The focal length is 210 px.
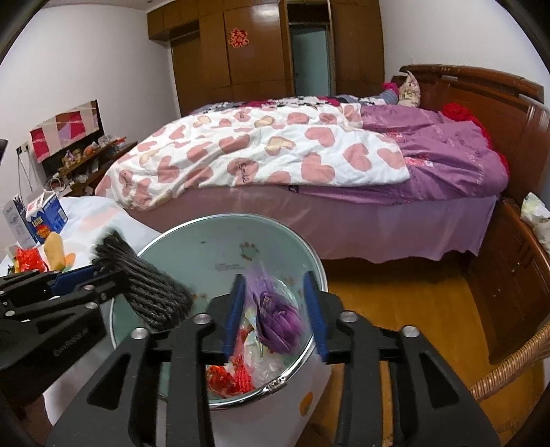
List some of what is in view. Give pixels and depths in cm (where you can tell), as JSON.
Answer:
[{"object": "pale green trash bin", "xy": [213, 237], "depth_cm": 28.1}, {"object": "purple wrapper", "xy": [278, 318]}, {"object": "wicker chair", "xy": [509, 364]}, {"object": "black foam net", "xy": [151, 295]}]

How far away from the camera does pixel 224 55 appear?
2.352m

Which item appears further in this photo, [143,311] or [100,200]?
[100,200]

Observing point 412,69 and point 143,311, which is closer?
point 143,311

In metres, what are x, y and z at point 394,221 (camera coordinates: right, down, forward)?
(0.415, -0.014, 0.638)

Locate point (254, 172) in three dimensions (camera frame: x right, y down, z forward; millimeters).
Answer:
(-55, -171, 668)

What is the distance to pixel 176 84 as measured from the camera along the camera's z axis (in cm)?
314.0

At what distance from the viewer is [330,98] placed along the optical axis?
1.457 meters

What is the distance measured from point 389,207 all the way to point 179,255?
0.622 metres

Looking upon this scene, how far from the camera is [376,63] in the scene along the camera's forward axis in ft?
6.984

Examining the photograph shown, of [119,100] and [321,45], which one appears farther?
[321,45]

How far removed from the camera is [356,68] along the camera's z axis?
7.335 feet

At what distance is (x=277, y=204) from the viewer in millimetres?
681

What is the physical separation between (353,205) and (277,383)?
0.604 m

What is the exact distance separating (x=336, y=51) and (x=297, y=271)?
10.561 feet

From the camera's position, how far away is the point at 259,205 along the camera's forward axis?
69.3cm

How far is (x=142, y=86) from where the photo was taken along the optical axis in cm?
234.4

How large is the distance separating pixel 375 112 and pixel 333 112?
0.815ft
